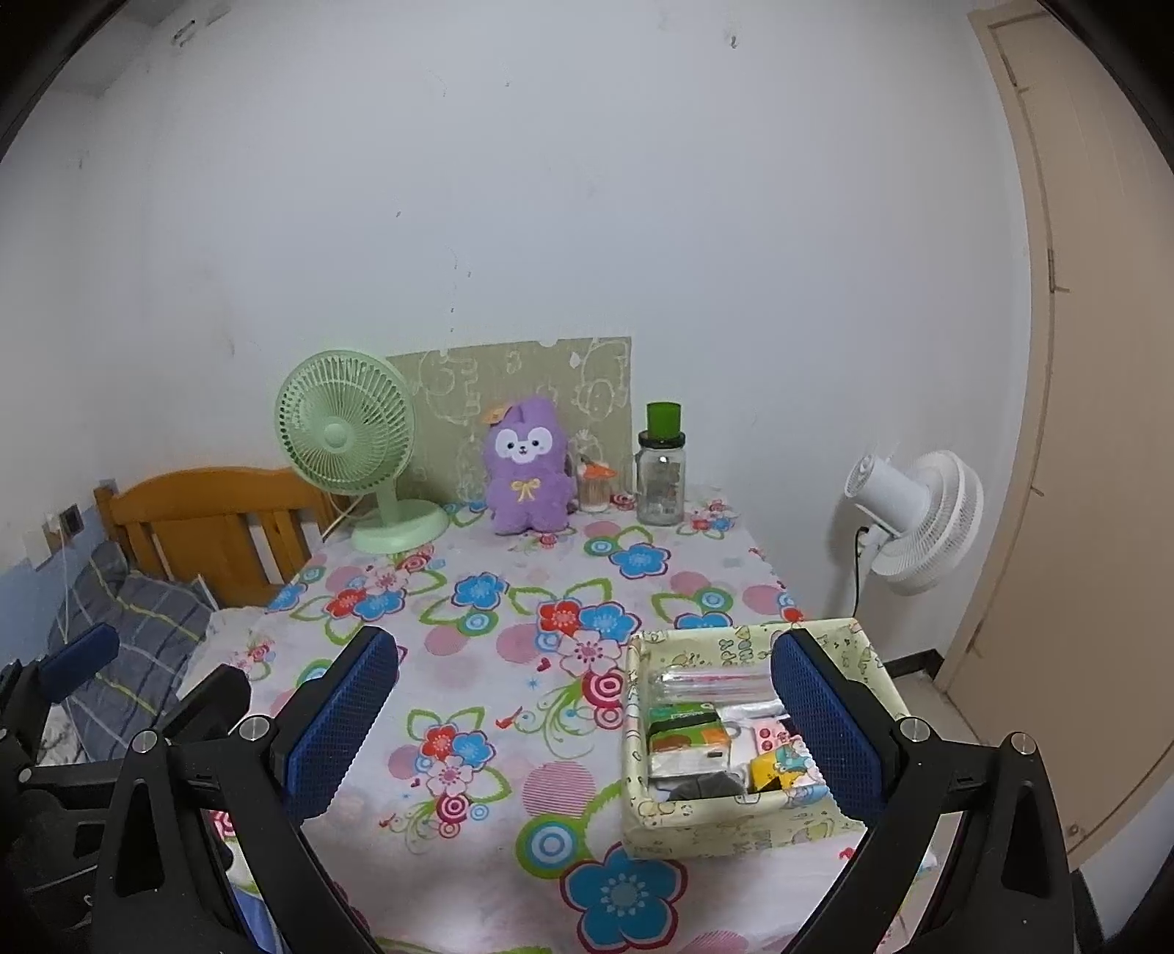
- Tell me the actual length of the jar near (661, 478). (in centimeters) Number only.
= 19.2
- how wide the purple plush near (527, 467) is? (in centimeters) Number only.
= 12.8
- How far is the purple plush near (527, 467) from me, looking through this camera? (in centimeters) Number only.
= 69.3
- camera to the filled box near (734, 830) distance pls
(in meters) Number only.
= 0.208
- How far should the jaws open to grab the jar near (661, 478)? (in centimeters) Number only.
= 7.5
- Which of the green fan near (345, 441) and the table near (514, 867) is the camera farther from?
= green fan
